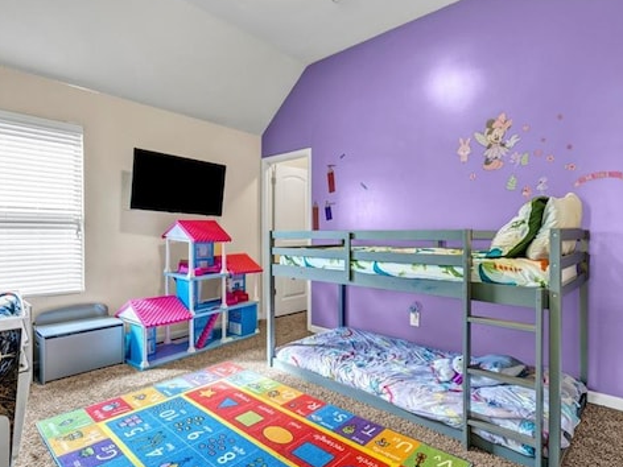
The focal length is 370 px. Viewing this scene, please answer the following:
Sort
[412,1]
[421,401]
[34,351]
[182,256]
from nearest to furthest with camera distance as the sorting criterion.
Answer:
[421,401] → [34,351] → [412,1] → [182,256]

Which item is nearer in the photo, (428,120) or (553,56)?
(553,56)

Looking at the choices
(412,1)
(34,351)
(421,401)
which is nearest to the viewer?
(421,401)

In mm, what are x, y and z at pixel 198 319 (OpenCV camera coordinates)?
(-1084, 823, 3422)

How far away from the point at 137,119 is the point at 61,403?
244cm

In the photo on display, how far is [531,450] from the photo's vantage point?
181 centimetres

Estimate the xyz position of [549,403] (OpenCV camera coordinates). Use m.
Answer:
(1.06, 0.77, 1.76)

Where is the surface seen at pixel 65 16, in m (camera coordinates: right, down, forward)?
(-1.75, -1.54, 2.50)

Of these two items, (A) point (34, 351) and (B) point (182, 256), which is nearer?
(A) point (34, 351)

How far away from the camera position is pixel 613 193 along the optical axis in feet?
8.09

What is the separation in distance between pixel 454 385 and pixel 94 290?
287cm

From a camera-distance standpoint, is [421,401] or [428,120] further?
[428,120]

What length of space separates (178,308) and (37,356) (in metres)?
1.09

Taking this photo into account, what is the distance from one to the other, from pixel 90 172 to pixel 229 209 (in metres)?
1.49

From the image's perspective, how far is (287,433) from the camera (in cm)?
197

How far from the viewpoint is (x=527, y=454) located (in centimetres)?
181

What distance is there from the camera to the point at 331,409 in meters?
2.27

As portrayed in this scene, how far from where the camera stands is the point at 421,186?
3240 mm

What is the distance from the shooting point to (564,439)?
1.89 m

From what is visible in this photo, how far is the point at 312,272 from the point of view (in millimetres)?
2730

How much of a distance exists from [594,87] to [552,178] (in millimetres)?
591

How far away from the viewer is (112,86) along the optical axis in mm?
3111

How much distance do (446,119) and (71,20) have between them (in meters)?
2.92
